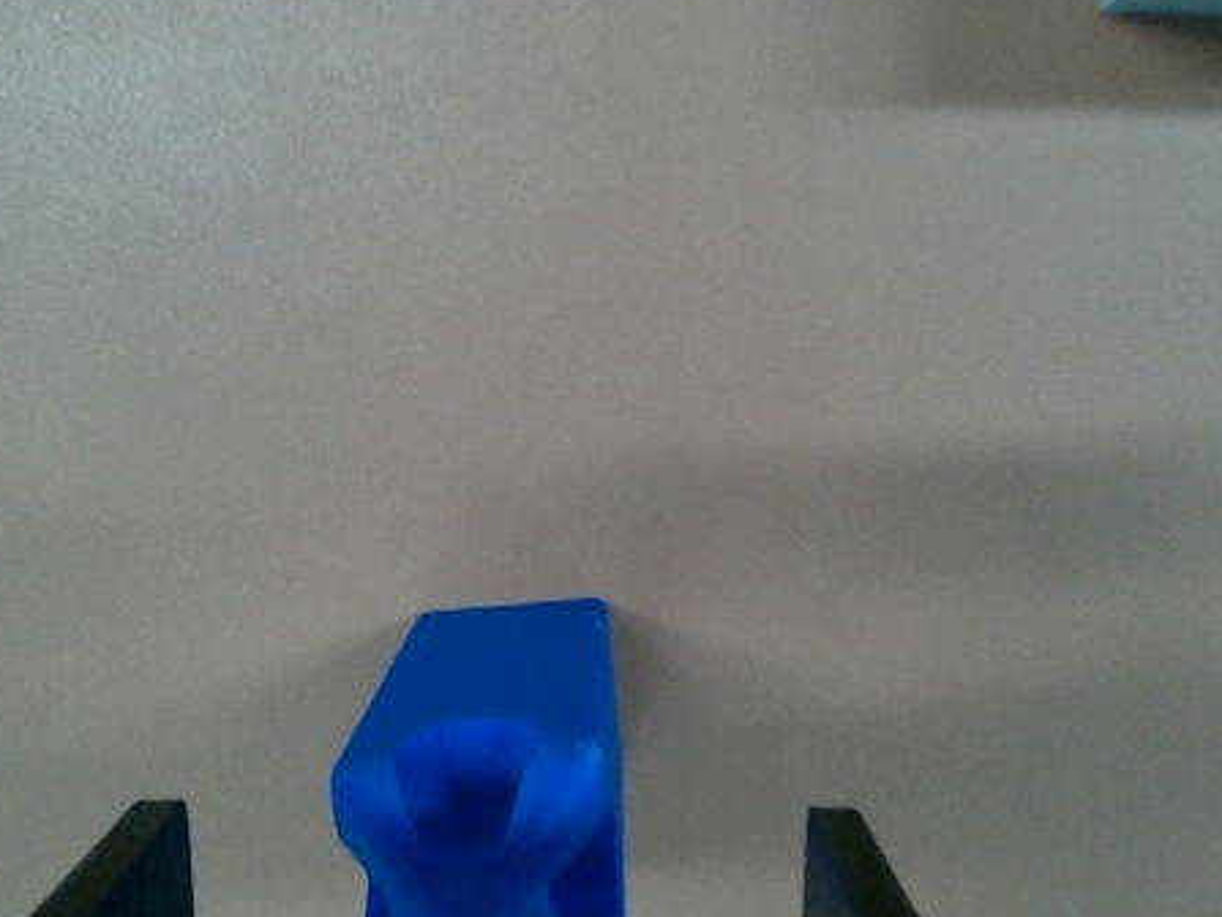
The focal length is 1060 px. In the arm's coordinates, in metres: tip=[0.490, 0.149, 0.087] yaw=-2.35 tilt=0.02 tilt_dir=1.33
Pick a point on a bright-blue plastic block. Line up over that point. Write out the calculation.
Bright-blue plastic block: at (475, 776)
Going straight down, the gripper lands at: (528, 738)
Gap right in the picture ≈ -0.009 m
Gap up in the picture ≈ -0.006 m
Picture right, in the arm's axes = (cos(yaw), sin(yaw)) = (cos(-2.35), sin(-2.35)) = (-0.703, -0.711)
Picture up, in the arm's axes = (-sin(yaw), cos(yaw)) = (0.711, -0.703)
Move = gap right × picture right + gap up × picture up = -0.009 × (-0.703, -0.711) + (-0.006) × (0.711, -0.703) = (0.002, 0.011) m
Goal = tip + move = (0.490, 0.149) + (0.002, 0.011) = (0.492, 0.160) m
Distance to move = √(0.002² + 0.011²) = 0.011 m
Lined up already (within 0.02 m)? 0.011 < 0.02, so yes
